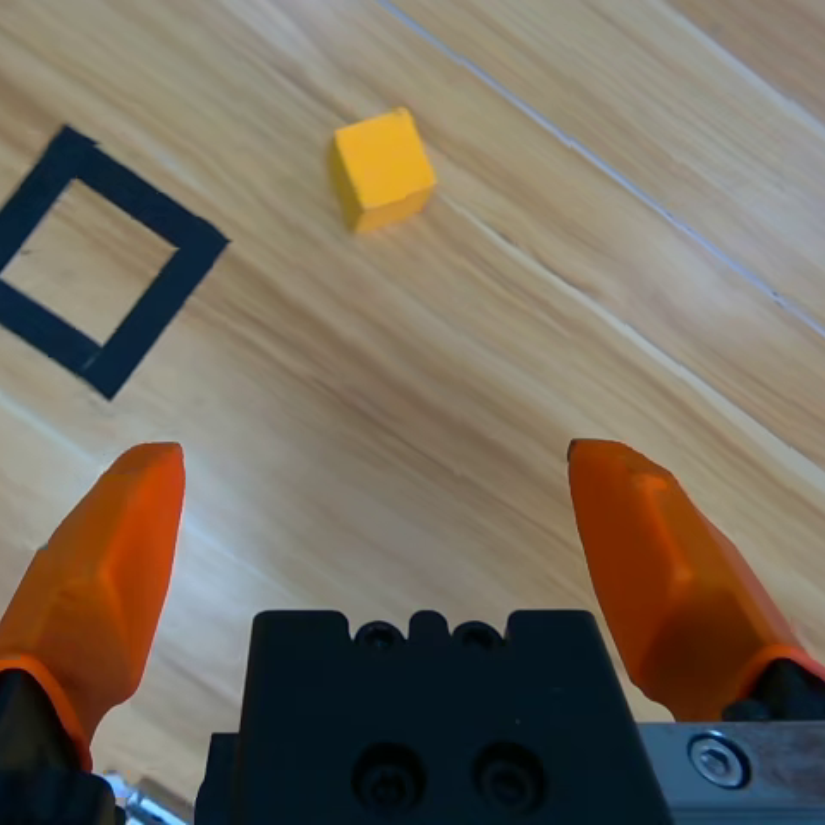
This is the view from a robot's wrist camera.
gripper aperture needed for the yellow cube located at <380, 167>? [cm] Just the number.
4.8
